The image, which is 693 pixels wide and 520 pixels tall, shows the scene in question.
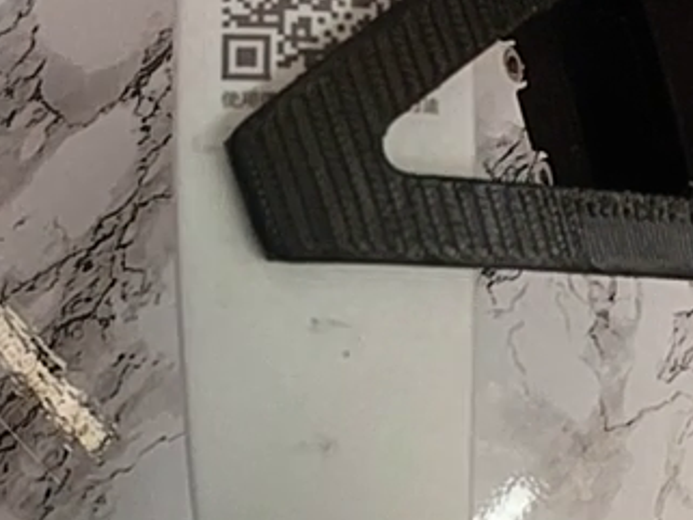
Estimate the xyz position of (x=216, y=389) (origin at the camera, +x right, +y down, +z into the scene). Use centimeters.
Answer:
(-1.4, 1.4, 7.9)

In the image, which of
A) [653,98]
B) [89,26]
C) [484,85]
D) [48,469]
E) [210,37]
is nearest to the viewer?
[210,37]

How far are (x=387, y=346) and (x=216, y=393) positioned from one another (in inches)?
0.79

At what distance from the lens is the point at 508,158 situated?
244 millimetres

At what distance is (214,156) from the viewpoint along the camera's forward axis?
7.8 centimetres

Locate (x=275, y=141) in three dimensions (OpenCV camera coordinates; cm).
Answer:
(-0.7, -1.2, 7.4)

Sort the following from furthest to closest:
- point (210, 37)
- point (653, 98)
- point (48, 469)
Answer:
point (48, 469), point (653, 98), point (210, 37)

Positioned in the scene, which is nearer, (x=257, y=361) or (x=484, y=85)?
(x=257, y=361)

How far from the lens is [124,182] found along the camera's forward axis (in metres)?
0.203

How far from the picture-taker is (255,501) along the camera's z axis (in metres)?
0.081

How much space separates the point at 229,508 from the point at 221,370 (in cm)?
1.6

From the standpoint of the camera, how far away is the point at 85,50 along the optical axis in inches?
8.30

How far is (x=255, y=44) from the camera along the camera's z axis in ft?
0.255

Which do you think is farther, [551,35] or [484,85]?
[484,85]

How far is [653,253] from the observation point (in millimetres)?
79

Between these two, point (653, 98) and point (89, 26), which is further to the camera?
point (89, 26)

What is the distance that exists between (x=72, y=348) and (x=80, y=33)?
0.098m

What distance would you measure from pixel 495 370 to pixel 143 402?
10.6 cm

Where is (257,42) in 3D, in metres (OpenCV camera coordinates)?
(-0.010, -0.024, 0.078)

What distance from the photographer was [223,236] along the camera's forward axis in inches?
3.09

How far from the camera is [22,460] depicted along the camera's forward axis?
0.571 ft

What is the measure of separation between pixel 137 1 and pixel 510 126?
132 mm

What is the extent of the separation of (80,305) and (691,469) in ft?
0.692
